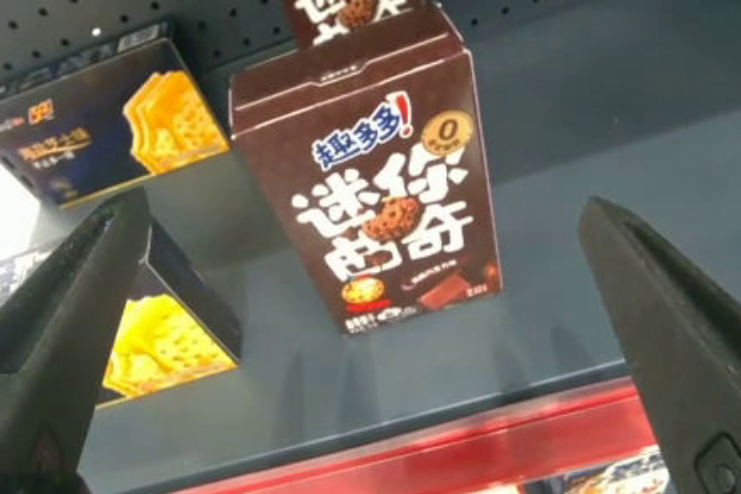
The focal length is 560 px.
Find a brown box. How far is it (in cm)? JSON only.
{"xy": [356, 110], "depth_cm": 20.0}
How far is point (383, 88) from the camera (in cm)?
19.5
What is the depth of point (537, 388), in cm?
26.7
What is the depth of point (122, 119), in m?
0.423
